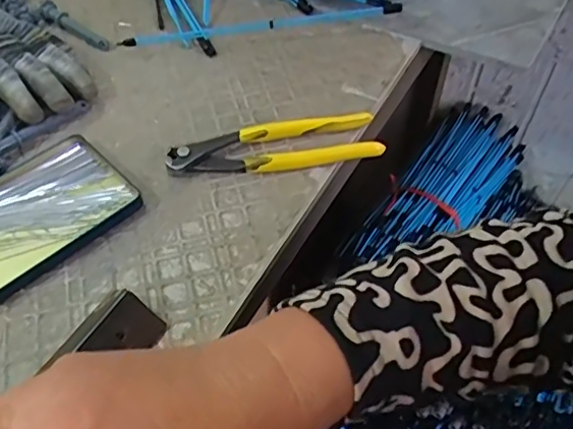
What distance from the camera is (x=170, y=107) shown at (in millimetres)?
492

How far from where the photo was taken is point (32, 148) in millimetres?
461

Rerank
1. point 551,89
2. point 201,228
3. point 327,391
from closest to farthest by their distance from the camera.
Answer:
point 327,391 → point 201,228 → point 551,89

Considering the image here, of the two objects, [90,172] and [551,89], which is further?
[551,89]

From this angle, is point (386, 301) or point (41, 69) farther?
point (41, 69)

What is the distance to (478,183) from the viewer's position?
0.728m

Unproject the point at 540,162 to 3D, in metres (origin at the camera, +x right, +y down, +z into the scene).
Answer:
(0.347, -0.072, 0.801)

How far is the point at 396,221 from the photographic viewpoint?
691mm

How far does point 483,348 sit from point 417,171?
49.8 centimetres

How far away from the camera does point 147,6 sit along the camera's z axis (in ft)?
1.902

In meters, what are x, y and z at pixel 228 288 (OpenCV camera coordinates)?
(-0.039, 0.049, 0.379)

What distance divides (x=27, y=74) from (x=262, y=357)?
371 millimetres

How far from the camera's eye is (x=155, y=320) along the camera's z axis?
0.356 meters

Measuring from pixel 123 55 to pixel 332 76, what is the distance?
7.88 inches

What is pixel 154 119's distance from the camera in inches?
18.89

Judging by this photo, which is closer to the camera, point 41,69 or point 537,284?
point 537,284

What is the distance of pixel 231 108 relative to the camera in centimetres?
48.9

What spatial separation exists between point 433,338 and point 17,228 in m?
0.311

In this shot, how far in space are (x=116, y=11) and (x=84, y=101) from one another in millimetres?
147

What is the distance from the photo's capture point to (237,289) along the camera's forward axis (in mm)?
378

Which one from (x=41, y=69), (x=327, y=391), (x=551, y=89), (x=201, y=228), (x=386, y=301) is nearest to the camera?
(x=327, y=391)

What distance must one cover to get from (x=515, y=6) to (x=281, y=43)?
24.0cm

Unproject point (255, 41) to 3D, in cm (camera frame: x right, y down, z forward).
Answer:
(-2.9, -16.5, 54.2)
